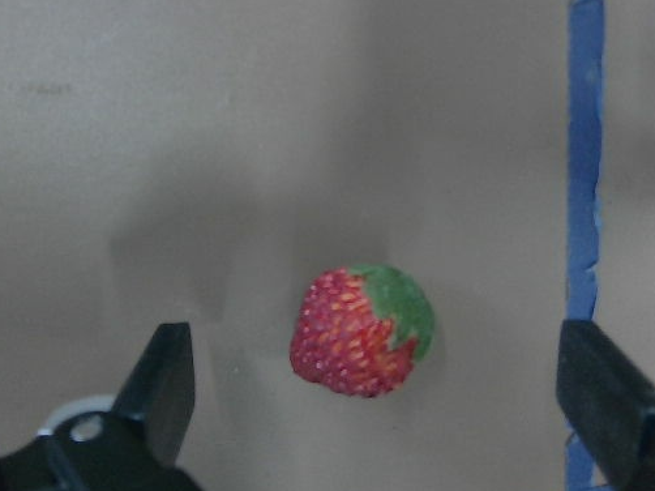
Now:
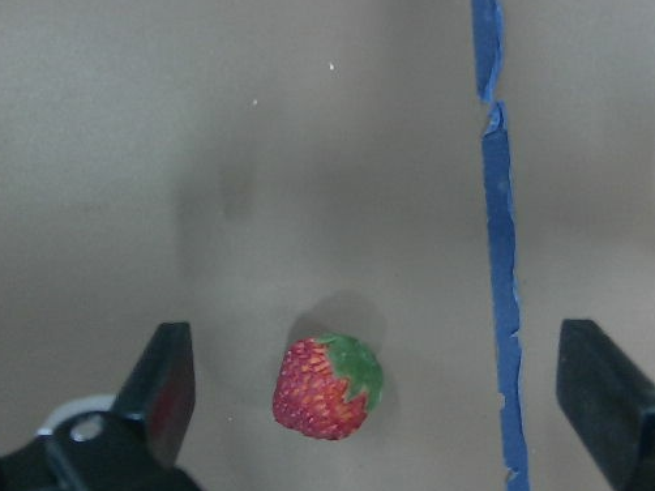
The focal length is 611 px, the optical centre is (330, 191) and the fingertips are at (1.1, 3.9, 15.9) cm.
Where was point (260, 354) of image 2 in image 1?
[275, 289]
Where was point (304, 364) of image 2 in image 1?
[334, 302]
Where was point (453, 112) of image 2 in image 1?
out of view
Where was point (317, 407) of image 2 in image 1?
[352, 356]
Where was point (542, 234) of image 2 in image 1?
[636, 140]
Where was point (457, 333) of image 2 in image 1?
[521, 266]
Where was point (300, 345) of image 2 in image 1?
[328, 277]
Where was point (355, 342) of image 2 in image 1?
[399, 274]
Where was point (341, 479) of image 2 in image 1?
[372, 444]
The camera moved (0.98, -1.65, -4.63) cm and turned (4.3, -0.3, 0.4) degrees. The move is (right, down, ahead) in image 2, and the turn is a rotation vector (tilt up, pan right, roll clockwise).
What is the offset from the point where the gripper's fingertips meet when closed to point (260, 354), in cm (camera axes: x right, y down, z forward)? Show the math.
Match in image 1: (275, 289)
Lens distortion: small
With the camera's turn undone = (275, 289) rotated by (-4.3, 0.3, -0.4) degrees = (278, 337)
Shift in x = 278 − 260 = 18 px
Pixels from centre = 278 − 330 = -52 px
Depth = (focal length × move right − pixels from centre × move ahead) ÷ shift = (611 × 0.98 − (-52) × (-4.63)) ÷ 18 = (598.78 − 240.76) ÷ 18 = 358.02 ÷ 18 = 19.9 cm
Right of the camera = (x − centre x) × depth ÷ focal length = (260 − 330) × 19.9 ÷ 611 = -2.3 cm
Down from the camera = (y − centre y) × depth ÷ focal length = (354 − 191) × 19.9 ÷ 611 = 5.3 cm
From the fingertips = (right, down, depth) − fingertips = (-2.3, 5.3, 19.9) − (1.1, 3.9, 15.9) = (-3.4, 1.4, 4.0) cm
Is that point where the fingertips would close? no
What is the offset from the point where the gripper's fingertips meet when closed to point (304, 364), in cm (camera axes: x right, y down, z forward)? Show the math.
Match in image 1: (334, 302)
Lens distortion: small
With the camera's turn undone = (334, 302) rotated by (-4.3, 0.3, -0.4) degrees = (338, 350)
Shift in x = 338 − 304 = 34 px
Pixels from centre = 338 − 330 = 8 px
Depth = (focal length × move right − pixels from centre × move ahead) ÷ shift = (611 × 0.98 − 8 × (-4.63)) ÷ 34 = (598.78 − (-37.04)) ÷ 34 = 635.82 ÷ 34 = 18.7 cm
Right of the camera = (x − centre x) × depth ÷ focal length = (304 − 330) × 18.7 ÷ 611 = -0.8 cm
Down from the camera = (y − centre y) × depth ÷ focal length = (364 − 191) × 18.7 ÷ 611 = 5.3 cm
From the fingertips = (right, down, depth) − fingertips = (-0.8, 5.3, 18.7) − (1.1, 3.9, 15.9) = (-1.9, 1.4, 2.8) cm
Is that point where the fingertips would close? no
